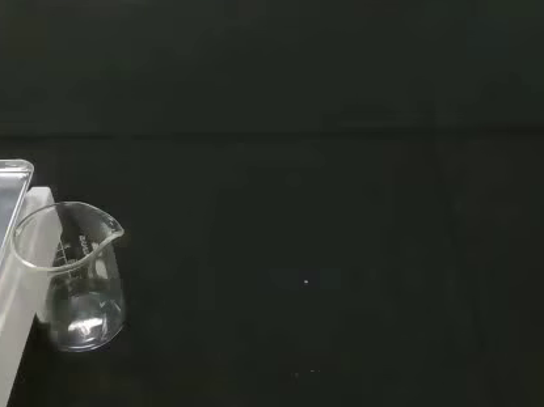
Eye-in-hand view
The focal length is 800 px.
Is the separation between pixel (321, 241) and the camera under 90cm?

Yes

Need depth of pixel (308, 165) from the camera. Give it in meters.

0.760

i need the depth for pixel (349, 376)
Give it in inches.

23.3

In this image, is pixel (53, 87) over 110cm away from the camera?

No

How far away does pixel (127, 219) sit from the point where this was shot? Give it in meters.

0.716

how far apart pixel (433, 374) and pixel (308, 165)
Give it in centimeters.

24.9

